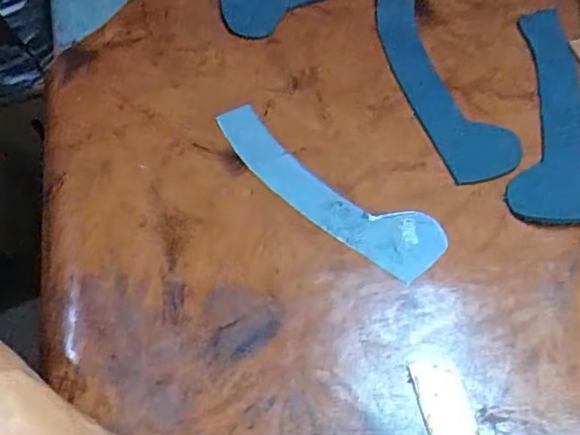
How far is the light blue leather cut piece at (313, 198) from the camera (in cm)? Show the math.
Opposite edges: (216, 119), (436, 261)
Actual size ~ 19.0 cm
Apparent size = sqrt((436 - 216)**2 + (261 - 119)**2) = 262 px
Focal length ~ 620 px
Distance = focal length * actual size / apparent size = 620 * 19.0 / 262 = 45.0 cm
